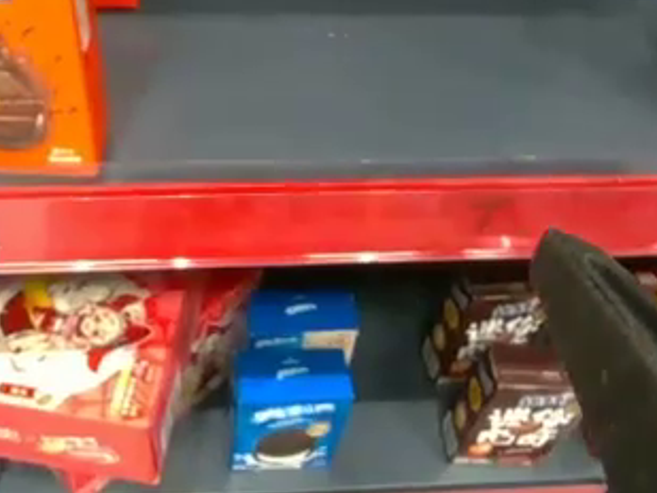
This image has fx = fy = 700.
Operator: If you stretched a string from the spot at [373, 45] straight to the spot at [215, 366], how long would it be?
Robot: 0.368 meters.
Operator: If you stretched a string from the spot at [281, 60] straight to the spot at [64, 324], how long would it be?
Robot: 0.232 meters.
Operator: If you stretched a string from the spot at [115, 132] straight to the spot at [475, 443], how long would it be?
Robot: 0.483 meters.
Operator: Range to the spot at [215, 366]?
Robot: 0.658 meters.
